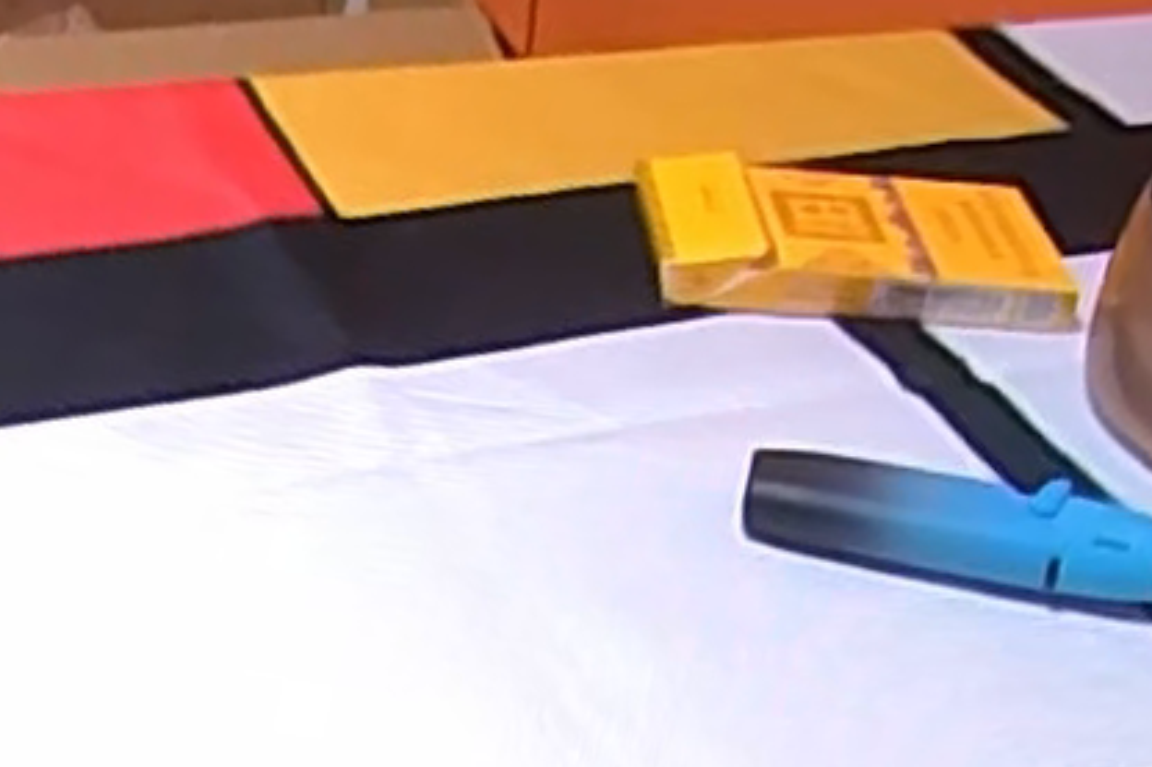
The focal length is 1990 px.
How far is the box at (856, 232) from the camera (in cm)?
48.9
